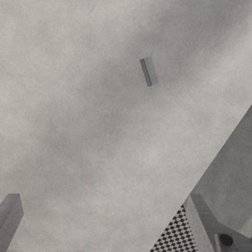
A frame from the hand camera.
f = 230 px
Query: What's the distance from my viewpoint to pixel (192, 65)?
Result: 37.3 centimeters.
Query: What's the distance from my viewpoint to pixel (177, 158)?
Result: 44.5 centimeters.
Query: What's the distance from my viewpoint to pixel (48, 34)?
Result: 34.4 centimeters.
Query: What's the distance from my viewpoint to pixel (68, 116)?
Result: 40.0 centimeters.
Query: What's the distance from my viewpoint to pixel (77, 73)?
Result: 37.0 centimeters.
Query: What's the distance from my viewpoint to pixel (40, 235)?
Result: 51.6 centimeters.
